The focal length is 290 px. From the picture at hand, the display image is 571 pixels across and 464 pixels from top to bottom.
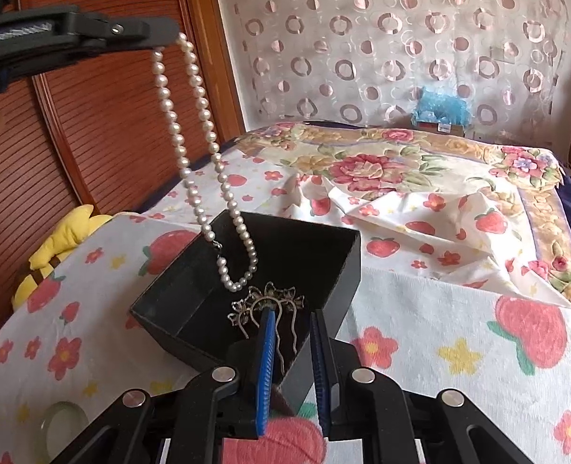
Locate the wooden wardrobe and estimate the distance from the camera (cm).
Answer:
(80,118), 71.1 cm

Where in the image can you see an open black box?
(343, 259)

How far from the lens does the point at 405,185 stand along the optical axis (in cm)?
86.0

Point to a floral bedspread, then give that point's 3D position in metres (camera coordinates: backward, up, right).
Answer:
[388, 165], at (-0.993, 0.245, 0.370)

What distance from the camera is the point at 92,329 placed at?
246mm

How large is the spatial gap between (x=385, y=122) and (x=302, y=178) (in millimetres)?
1244

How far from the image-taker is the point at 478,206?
1.840 ft

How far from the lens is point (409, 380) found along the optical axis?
16.3 centimetres

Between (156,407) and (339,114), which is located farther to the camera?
(339,114)

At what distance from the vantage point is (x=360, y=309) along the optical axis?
21.8 cm

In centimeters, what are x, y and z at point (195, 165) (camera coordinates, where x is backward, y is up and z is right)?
(-112.1, 27.2, -36.3)

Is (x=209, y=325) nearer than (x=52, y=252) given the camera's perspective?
Yes

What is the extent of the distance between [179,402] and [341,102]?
2.080 m

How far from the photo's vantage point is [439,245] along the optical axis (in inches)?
23.61

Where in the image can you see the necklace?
(205,114)

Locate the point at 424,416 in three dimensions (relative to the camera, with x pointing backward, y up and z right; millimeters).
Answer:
(-60, -49, 37)

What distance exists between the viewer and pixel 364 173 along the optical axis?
966 mm

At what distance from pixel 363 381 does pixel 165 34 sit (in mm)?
185

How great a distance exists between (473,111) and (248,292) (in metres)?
1.911

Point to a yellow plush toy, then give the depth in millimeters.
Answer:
(57, 240), 524 millimeters

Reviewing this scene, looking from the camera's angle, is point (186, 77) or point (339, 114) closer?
point (186, 77)

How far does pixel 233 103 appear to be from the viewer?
85.15 inches

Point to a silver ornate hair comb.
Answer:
(267, 302)
